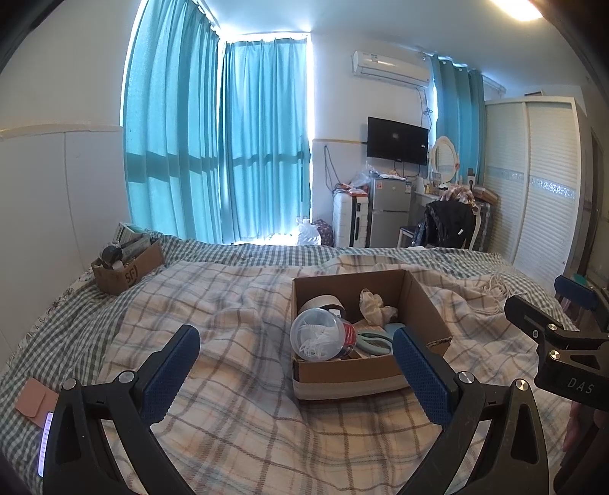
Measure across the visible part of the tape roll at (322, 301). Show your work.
Physical size: about 6.6 cm
Opposite edges: (304, 303), (343, 306)
Size in pixels = sqrt((343 - 304)^2 + (306 - 303)^2) = 39 px
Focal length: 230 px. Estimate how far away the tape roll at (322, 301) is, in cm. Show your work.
Depth = focal length * physical size / size in pixels = 230 * 6.6 / 39 = 38.9 cm
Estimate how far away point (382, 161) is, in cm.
216.7
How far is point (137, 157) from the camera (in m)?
0.88
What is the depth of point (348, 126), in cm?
206.3
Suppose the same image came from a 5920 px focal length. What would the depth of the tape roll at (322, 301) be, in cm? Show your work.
Depth = focal length * physical size / size in pixels = 5920 * 6.6 / 39 = 1001.8 cm
